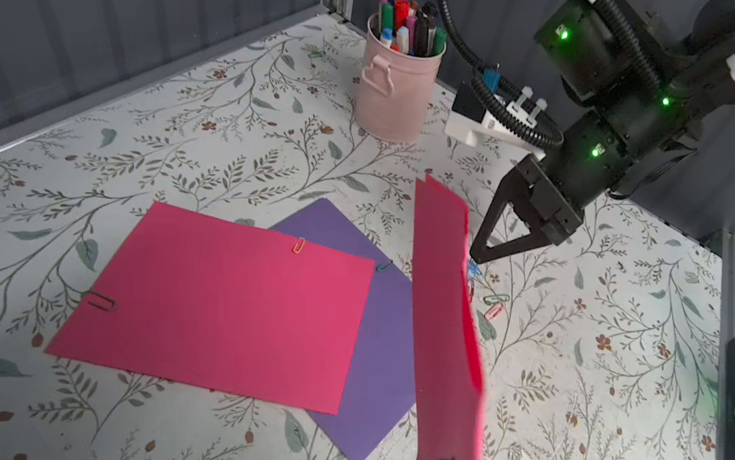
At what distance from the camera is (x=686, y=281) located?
1.693ft

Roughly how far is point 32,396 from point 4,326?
59 mm

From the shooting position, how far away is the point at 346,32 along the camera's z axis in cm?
71.4

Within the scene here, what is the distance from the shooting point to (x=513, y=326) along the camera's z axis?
1.436 ft

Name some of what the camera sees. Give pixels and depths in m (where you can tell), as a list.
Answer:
- orange clip (300, 246): 0.457 m
- magenta document (223, 300): 0.411 m
- bright pink document (447, 314)
- pink pen cup (395, 92): 0.523 m
- dark clip (101, 300): 0.398 m

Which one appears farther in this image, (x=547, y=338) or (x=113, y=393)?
(x=547, y=338)

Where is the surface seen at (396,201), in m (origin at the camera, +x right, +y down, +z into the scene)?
(0.038, -0.032, 0.518)

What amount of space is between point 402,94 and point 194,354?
32.9 cm

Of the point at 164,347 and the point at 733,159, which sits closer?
the point at 164,347

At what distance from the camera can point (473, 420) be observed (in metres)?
0.080

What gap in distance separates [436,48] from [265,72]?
236mm

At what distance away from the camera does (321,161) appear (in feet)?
1.751

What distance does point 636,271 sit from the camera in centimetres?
51.2

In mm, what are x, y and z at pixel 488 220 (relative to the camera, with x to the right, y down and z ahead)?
(107, -8, 377)

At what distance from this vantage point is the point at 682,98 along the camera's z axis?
0.270 m

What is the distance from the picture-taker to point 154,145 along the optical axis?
19.92 inches

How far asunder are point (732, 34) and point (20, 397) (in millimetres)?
515
